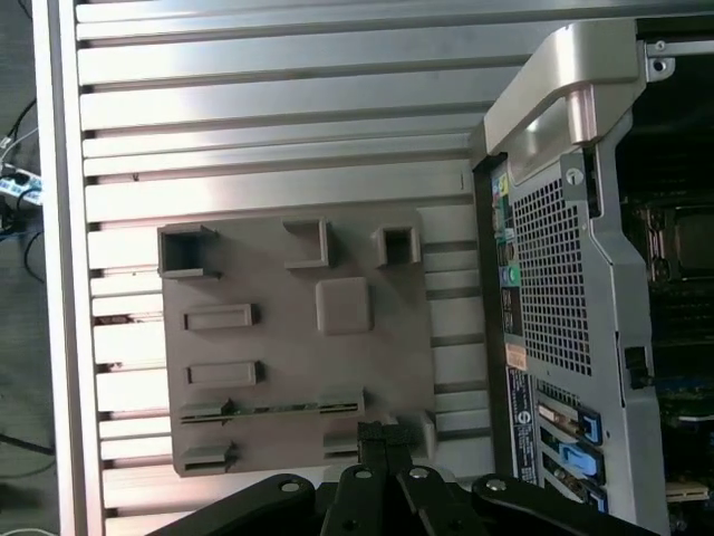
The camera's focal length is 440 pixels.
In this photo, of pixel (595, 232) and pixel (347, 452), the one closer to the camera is pixel (595, 232).
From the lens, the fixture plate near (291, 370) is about 36.2 cm away.
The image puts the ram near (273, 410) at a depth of 35.7 cm.
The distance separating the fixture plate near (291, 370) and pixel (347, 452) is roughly 7.9 cm.
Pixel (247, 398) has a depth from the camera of 36.0 cm.
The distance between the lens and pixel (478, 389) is 37.4 cm.
